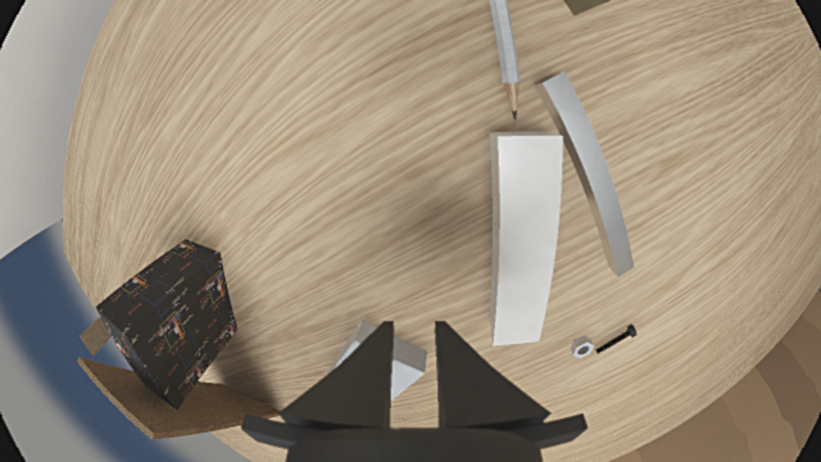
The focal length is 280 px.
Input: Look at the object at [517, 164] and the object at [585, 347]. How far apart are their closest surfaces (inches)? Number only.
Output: 2.0
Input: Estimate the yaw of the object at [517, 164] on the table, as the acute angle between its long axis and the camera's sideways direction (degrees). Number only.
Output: 83
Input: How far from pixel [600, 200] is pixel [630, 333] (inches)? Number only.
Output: 5.1
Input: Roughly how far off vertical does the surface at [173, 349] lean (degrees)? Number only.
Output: 0
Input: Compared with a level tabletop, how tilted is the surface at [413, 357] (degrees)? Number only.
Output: 90
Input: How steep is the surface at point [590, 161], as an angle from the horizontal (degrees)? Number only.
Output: 1
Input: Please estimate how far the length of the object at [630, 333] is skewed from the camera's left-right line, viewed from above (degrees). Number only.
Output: 37
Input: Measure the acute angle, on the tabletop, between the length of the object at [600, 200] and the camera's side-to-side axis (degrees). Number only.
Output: 56
